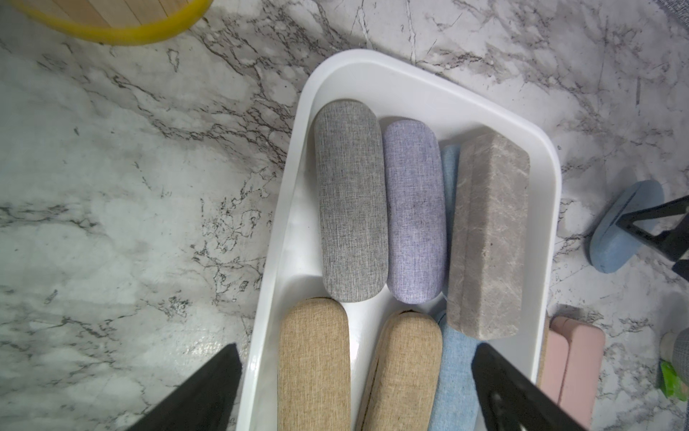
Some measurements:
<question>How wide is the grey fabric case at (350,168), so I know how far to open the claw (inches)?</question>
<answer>2.2</answer>
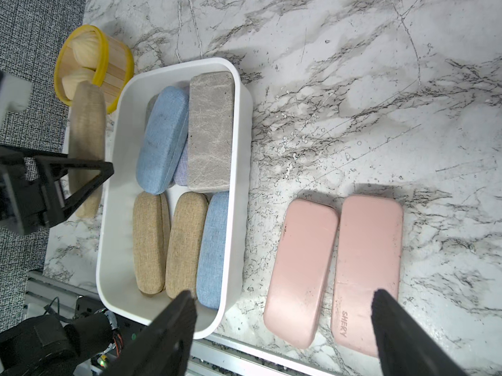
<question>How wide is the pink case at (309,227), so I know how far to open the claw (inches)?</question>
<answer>2.7</answer>
